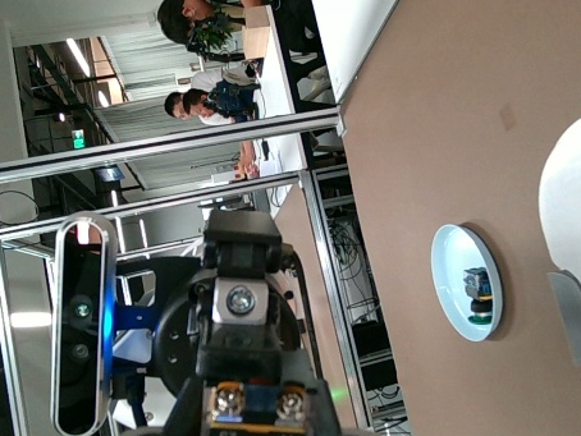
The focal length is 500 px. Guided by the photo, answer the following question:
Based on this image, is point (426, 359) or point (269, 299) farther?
point (426, 359)

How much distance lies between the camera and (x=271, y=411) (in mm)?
118

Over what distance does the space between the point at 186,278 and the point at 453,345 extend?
2.358 feet

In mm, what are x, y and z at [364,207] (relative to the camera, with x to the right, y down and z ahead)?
(187, -26, 1263)

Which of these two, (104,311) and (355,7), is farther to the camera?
(355,7)

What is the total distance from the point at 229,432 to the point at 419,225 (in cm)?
87.2

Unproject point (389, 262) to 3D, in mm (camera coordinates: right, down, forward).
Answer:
(231, 104, 1150)

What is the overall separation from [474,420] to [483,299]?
0.269 metres

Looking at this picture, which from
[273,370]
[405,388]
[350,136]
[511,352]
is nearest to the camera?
[273,370]

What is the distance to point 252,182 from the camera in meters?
2.057

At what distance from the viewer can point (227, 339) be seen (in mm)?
135

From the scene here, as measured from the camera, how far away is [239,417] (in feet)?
0.381

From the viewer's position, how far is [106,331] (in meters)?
0.283

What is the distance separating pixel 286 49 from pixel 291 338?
7.056ft

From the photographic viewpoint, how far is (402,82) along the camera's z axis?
2.949 feet

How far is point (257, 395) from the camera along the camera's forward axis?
0.400 feet

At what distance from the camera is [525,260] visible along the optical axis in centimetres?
62.9

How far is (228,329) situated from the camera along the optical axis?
0.138 metres

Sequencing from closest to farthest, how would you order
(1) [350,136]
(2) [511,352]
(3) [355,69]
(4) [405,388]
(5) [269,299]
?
(5) [269,299] → (2) [511,352] → (3) [355,69] → (4) [405,388] → (1) [350,136]

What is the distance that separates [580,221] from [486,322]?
18.24 inches

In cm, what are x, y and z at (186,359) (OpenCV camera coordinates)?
(-5.1, 7.0, 24.2)

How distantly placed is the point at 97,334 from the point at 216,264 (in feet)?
0.536

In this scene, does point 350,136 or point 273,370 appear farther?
point 350,136
